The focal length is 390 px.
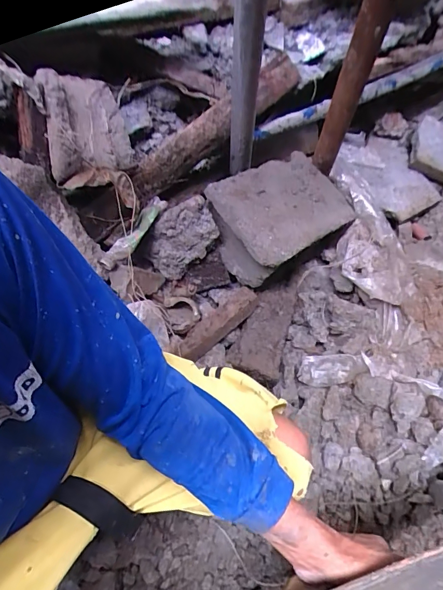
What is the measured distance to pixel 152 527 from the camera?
0.712m

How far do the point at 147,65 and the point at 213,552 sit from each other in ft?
3.374

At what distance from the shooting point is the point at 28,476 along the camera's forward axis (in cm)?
36.5

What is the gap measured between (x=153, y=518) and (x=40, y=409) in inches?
20.50

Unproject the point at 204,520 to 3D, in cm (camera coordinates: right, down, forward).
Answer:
(-3.1, 40.1, 69.5)

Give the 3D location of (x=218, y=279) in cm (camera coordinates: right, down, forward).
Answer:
(-0.7, -3.3, 82.6)

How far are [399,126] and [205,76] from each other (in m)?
0.498

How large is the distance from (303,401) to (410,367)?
235 mm

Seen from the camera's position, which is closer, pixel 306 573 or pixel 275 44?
pixel 306 573

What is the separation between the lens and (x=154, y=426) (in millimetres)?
398

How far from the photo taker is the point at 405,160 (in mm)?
978

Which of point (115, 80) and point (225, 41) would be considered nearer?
point (115, 80)

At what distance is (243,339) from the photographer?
30.62 inches

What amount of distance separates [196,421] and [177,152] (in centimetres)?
60.4

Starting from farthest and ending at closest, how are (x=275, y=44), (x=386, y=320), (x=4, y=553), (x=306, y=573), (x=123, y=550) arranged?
(x=275, y=44) > (x=386, y=320) > (x=123, y=550) > (x=306, y=573) > (x=4, y=553)

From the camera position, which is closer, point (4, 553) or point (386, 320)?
point (4, 553)

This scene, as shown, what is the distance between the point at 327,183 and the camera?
0.821 metres

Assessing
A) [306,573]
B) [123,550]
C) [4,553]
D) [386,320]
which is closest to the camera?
[4,553]

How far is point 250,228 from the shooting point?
715 mm

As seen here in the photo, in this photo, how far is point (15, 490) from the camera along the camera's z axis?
351mm

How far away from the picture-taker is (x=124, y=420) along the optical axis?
393 millimetres

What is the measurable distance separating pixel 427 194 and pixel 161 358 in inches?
32.55

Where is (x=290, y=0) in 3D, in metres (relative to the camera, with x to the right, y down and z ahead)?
(0.160, -0.681, 0.905)
